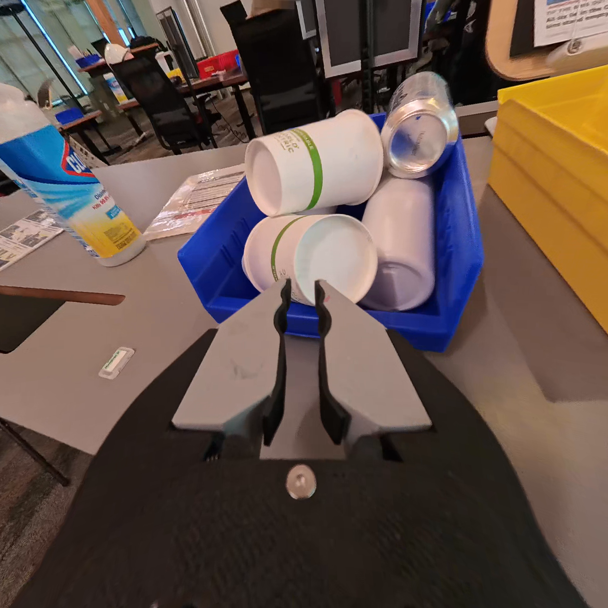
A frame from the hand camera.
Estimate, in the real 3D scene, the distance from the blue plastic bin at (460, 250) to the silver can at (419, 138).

0.131 m

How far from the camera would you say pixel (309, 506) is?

0.047 m

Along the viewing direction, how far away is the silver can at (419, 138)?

0.227 m

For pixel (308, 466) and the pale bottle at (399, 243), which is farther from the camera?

The pale bottle at (399, 243)

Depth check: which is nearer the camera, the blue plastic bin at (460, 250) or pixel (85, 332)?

The blue plastic bin at (460, 250)

